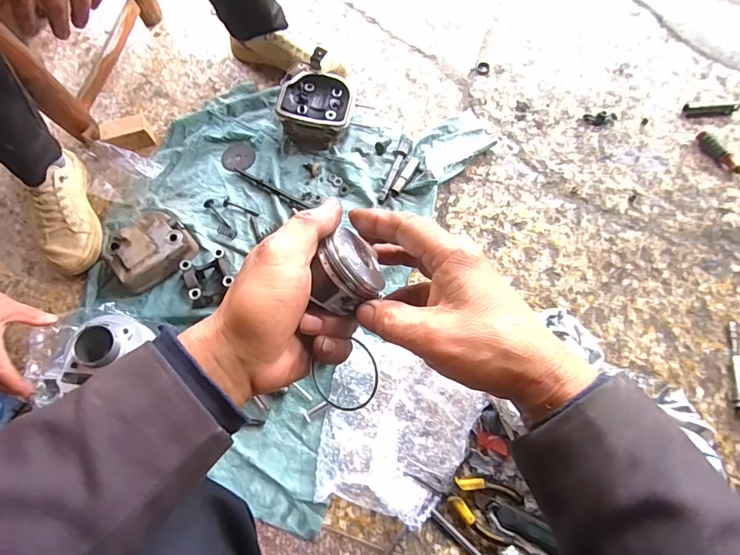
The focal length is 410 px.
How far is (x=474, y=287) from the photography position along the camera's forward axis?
0.22 m

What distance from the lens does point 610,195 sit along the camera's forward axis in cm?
74.4

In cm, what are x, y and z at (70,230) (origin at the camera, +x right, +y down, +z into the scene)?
(-51.0, -7.9, 70.2)

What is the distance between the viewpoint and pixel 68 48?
0.94 meters

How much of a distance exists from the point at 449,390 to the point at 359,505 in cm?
20.2

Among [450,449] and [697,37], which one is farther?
[697,37]

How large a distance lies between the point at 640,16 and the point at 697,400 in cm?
82.4

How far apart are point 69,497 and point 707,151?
1010mm

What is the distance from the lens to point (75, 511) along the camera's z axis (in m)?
0.19

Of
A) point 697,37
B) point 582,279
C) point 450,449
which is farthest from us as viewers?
point 697,37

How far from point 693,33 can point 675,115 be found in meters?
0.24

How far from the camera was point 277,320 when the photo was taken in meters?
0.23

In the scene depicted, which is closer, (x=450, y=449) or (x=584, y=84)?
(x=450, y=449)

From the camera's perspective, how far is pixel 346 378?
0.61 meters

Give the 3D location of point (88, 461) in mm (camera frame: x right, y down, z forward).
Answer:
(-132, 87, 194)

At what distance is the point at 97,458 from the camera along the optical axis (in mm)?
195

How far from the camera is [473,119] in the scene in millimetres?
816

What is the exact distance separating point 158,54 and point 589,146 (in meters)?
0.93

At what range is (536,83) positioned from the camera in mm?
845

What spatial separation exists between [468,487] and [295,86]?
2.426 feet

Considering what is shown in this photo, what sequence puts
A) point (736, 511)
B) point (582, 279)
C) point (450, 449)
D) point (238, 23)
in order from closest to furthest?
point (736, 511)
point (450, 449)
point (582, 279)
point (238, 23)

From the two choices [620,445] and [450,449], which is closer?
[620,445]

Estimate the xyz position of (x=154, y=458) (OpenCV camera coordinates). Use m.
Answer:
(-0.107, 0.090, 0.206)
